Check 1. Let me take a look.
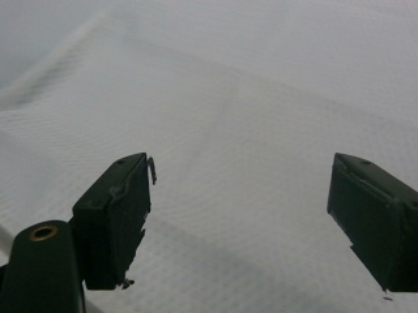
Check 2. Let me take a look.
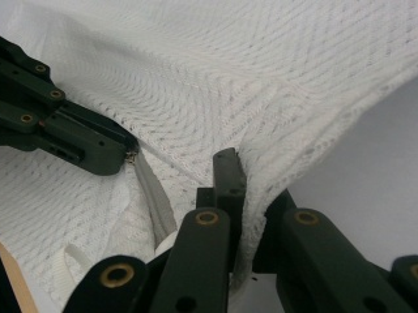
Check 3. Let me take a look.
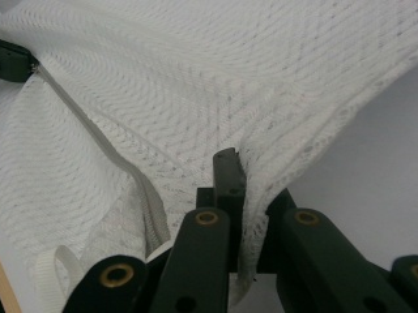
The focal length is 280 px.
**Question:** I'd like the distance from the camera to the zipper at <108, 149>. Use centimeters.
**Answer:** 16.6cm

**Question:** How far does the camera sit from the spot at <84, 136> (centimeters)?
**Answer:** 18.5cm

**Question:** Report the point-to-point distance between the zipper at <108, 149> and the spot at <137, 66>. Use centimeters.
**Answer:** 5.6cm

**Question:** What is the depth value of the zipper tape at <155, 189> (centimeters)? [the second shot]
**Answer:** 13.7cm

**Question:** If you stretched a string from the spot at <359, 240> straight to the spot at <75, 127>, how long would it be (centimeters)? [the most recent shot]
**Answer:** 17.9cm

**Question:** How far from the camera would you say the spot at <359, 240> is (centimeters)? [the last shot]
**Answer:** 11.2cm

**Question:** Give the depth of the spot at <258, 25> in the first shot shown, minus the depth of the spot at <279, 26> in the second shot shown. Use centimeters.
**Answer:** 14.7cm

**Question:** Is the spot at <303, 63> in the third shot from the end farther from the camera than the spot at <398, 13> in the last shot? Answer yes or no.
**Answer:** yes

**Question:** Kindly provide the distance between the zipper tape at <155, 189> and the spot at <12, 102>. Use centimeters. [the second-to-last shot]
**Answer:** 9.6cm

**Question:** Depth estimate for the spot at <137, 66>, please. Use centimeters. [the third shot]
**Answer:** 17.9cm

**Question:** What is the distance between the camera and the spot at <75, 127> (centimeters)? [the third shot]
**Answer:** 19.3cm

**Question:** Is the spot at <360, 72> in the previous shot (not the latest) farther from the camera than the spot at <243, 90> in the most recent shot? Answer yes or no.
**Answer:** no

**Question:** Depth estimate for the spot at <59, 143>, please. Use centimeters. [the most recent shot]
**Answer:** 19.6cm

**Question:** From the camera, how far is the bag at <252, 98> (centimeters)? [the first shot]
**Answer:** 24.5cm

